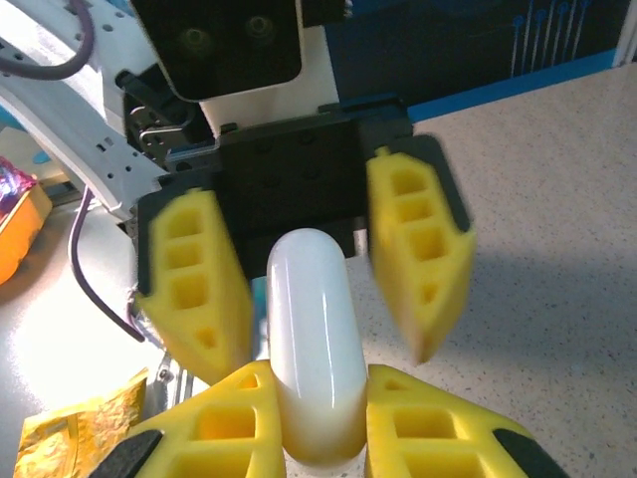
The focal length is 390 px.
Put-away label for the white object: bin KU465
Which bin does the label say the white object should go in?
Bin KU465
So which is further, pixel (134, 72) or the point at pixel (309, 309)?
Pixel (134, 72)
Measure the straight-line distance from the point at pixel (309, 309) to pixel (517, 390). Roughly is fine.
Approx. 33 centimeters
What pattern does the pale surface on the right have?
Small dark speckles
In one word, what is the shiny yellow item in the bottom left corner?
Wrapper
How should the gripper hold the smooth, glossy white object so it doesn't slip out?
Firmly but gently, by its sides
